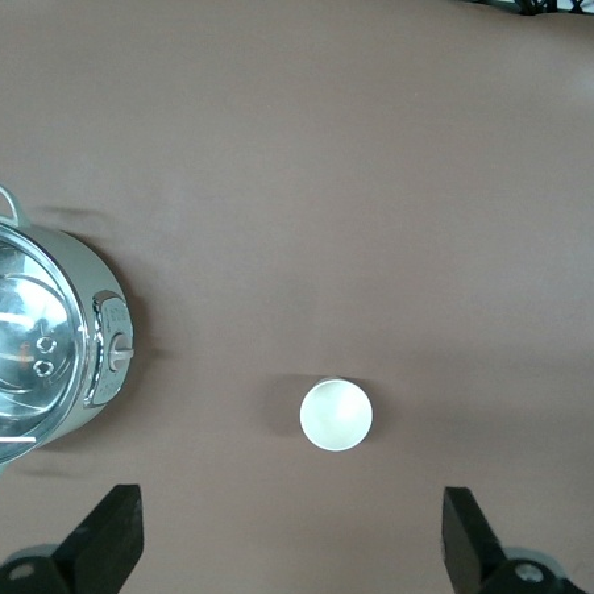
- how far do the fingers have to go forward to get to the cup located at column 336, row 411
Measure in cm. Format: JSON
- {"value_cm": 38.5}
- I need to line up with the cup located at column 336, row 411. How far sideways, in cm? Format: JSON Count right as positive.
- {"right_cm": 2.3}
